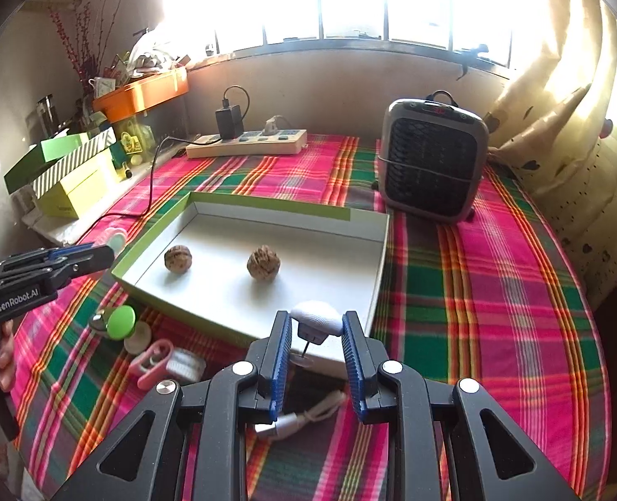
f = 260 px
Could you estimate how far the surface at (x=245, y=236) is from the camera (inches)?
Its depth is about 11 inches.
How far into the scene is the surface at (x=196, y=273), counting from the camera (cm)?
Roughly 24 centimetres.
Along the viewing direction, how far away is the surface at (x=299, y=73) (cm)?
48 centimetres, roughly.
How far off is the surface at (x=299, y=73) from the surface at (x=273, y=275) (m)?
Close to 0.49 metres.
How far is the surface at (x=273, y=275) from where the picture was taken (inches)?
9 inches from the camera.
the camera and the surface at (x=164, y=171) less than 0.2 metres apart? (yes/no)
No
